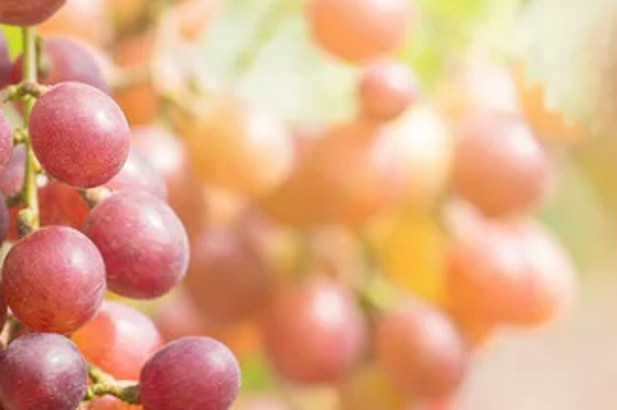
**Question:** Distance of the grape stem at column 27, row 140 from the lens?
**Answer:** Approximately 34.8 cm.

